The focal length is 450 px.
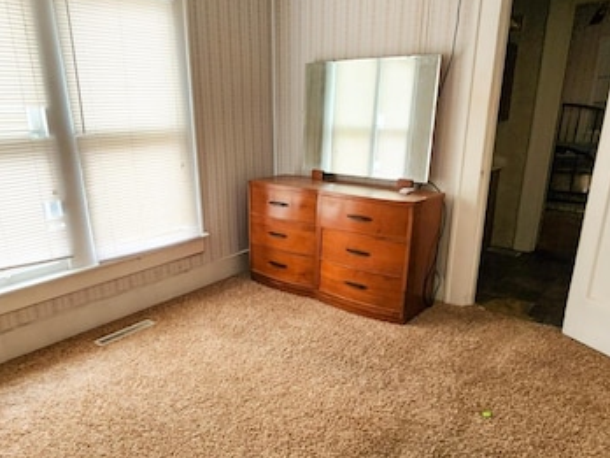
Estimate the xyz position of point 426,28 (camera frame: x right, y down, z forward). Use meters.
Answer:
(0.73, -1.20, 2.92)

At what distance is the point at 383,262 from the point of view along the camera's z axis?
277 cm

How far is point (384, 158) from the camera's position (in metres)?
3.10

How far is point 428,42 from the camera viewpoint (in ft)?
9.62

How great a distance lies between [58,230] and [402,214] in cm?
195

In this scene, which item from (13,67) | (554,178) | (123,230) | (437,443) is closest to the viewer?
(437,443)

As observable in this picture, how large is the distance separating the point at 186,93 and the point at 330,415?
220 centimetres

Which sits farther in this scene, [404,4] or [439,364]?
[404,4]

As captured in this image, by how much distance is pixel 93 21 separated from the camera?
251 cm

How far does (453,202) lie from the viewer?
2.97 meters

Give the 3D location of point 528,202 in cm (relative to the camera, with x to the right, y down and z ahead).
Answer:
(196, -21, 416)

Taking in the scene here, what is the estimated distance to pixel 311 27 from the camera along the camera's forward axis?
3.37m

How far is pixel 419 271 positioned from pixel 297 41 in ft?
6.29

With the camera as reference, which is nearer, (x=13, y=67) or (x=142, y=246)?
(x=13, y=67)

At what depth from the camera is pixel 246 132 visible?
11.4ft

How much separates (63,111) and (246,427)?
1897mm

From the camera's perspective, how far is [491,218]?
4319mm

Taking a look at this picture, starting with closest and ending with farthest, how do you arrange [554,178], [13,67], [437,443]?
[437,443]
[13,67]
[554,178]

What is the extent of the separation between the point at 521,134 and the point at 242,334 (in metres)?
3.10

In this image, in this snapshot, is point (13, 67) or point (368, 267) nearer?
point (13, 67)

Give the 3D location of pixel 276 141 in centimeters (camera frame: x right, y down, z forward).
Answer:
(-25, -69, 373)

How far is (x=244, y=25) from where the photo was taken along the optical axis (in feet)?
10.9

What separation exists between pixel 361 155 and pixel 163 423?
213cm
